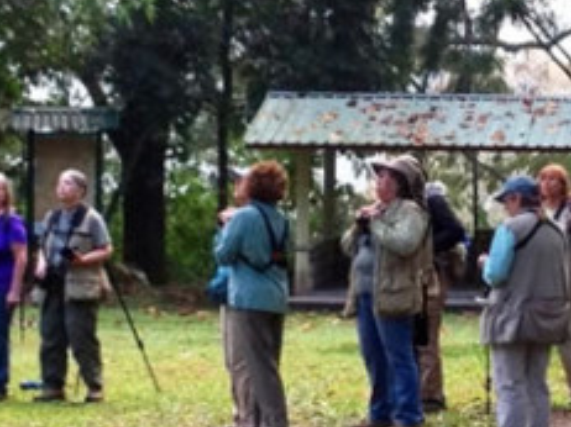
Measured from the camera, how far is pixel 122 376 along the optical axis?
1580cm

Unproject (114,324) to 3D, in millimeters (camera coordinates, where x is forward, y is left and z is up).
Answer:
(22805, 1990, -1302)

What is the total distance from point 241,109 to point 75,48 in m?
3.95

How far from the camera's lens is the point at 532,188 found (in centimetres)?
1023

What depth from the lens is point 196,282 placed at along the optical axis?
3229 centimetres

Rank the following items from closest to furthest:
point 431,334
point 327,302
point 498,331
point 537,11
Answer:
point 498,331, point 431,334, point 327,302, point 537,11

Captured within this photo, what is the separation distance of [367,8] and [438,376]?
19.4 metres

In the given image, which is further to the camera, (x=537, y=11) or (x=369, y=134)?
(x=537, y=11)

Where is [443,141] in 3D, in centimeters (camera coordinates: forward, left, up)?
(2557, -205, 93)

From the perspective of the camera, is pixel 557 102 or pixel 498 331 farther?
pixel 557 102

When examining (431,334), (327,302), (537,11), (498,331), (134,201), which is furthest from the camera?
(537,11)

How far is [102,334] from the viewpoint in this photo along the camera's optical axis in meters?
21.2

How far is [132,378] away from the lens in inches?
613

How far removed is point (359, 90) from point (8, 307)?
19.0 m

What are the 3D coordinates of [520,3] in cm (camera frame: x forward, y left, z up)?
(3510, -418, 375)

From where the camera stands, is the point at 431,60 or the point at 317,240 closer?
the point at 317,240

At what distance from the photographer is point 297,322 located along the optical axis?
2296cm

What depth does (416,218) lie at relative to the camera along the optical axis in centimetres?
1106

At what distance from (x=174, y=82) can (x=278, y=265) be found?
2022cm

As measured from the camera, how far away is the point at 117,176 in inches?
1297

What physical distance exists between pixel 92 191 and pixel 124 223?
18.7 feet

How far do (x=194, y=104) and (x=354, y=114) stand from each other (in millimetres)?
5663

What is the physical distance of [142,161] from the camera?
3231 cm
